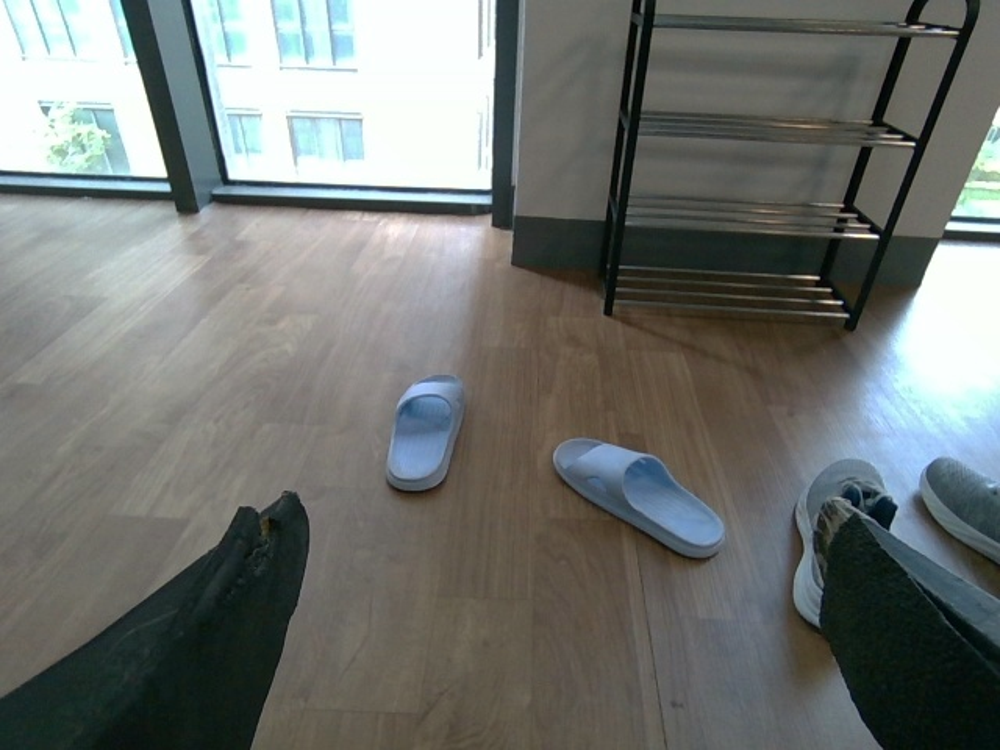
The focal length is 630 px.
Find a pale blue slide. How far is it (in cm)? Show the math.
Location: (627, 483)
Edges: (563, 444), (724, 539)
Size in the image = √((724 - 563)² + (539 - 444)²) = 187 px
Real size ≈ 23.2 cm
Depth = focal length · real size / size in the image = 630 · 23.2 / 187 = 78.2 cm
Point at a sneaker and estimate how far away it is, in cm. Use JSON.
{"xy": [960, 496], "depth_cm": 77.5}
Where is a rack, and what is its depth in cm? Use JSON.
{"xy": [810, 296], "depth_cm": 130.5}
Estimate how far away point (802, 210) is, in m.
1.317
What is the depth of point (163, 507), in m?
0.773
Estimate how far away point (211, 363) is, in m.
1.079
